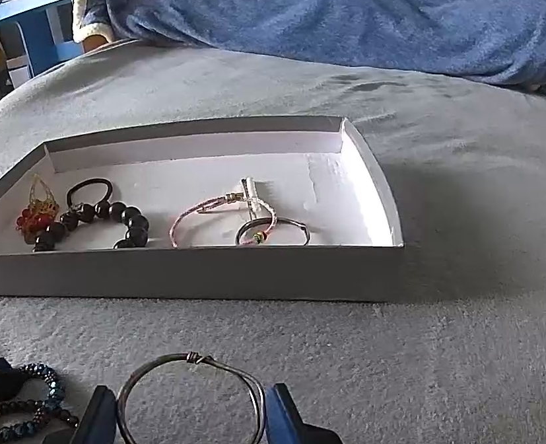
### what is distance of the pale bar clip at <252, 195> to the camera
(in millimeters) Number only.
298

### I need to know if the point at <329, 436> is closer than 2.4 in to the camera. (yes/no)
no

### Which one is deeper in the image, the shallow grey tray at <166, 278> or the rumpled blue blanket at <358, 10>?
rumpled blue blanket

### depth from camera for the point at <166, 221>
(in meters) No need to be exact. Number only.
0.28

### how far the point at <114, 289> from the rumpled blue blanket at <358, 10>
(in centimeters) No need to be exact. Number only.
86

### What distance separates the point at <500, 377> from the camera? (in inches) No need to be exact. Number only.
7

